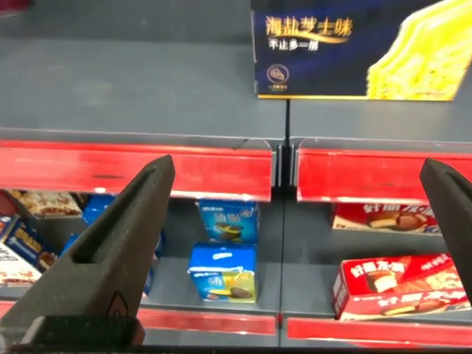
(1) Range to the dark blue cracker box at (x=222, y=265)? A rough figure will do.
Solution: ~47cm.
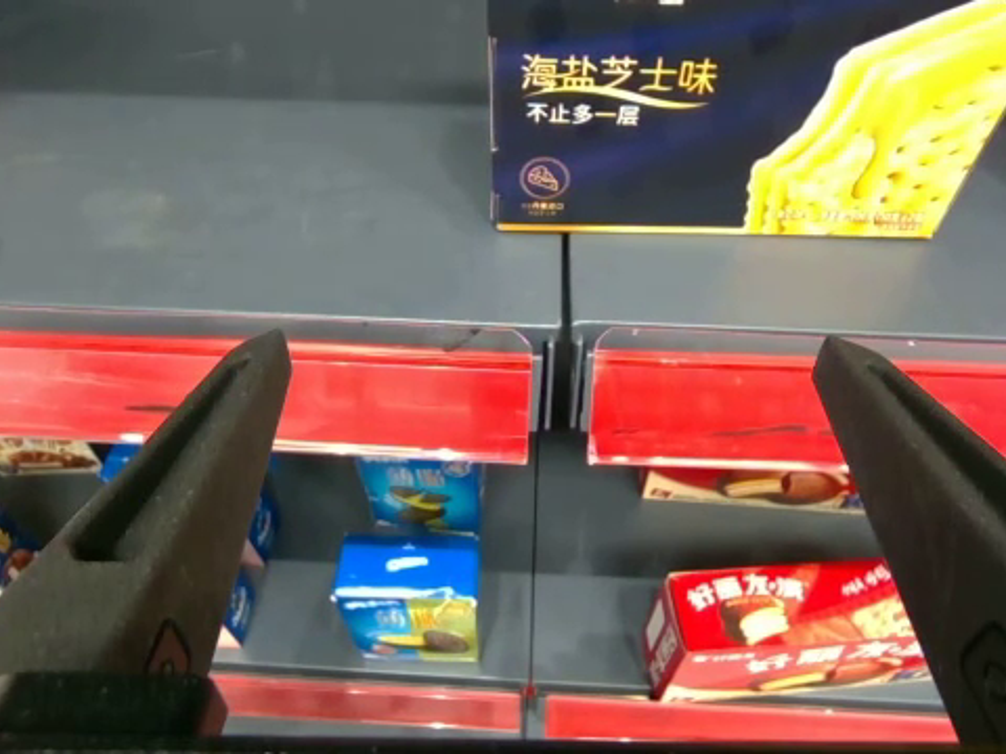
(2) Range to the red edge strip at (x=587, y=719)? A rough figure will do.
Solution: ~54cm.
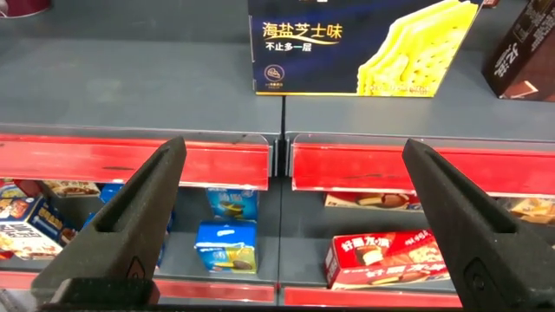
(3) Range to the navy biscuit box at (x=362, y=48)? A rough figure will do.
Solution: ~23cm.
